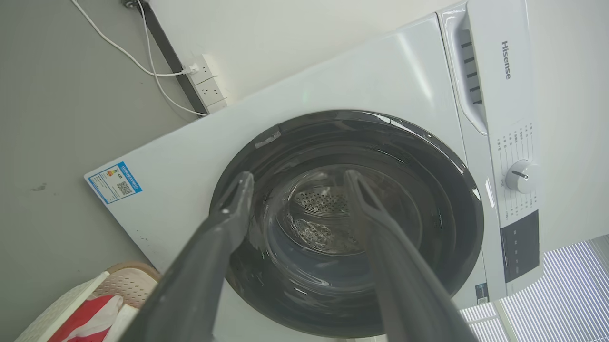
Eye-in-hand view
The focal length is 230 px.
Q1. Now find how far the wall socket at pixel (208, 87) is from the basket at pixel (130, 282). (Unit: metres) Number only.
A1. 0.814

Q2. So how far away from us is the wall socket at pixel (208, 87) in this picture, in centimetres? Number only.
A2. 100.3

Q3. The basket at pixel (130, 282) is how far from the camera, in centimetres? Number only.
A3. 41.1

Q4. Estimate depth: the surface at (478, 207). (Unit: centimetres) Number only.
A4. 38.7

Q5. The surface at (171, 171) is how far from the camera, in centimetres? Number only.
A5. 45.7

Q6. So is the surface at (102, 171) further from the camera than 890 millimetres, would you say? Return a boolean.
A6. False

